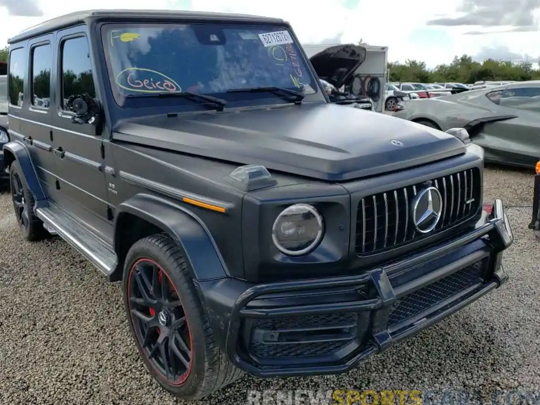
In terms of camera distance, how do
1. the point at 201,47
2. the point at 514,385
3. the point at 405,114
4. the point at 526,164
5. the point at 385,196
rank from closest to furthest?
the point at 385,196 < the point at 514,385 < the point at 201,47 < the point at 526,164 < the point at 405,114

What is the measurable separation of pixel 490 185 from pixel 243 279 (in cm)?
583

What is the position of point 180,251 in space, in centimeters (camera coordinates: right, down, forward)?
(-42, 23, 236)

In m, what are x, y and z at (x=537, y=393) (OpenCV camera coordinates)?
(1.37, 0.98, 2.64)

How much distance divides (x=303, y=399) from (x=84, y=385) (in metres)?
1.20

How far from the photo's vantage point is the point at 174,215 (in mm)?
2380

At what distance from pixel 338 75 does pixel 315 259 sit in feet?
25.6

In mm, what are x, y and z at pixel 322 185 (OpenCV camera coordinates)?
(223, -75, 2176)

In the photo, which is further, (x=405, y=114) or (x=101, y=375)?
(x=405, y=114)

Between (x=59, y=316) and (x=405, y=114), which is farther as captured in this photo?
(x=405, y=114)

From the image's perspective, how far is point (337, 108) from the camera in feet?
11.3

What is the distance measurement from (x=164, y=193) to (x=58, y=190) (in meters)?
2.14

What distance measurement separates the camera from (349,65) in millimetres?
9585

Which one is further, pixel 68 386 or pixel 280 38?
pixel 280 38

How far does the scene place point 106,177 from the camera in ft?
10.3

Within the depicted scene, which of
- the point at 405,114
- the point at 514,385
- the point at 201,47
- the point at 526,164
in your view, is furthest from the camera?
the point at 405,114

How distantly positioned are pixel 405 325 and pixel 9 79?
4755 millimetres

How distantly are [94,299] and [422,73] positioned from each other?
66.4 meters

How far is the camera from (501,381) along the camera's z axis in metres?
2.74

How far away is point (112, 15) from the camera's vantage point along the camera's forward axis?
123 inches

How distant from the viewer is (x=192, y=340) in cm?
228

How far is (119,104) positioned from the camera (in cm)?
301

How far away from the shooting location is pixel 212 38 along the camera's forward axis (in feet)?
11.0
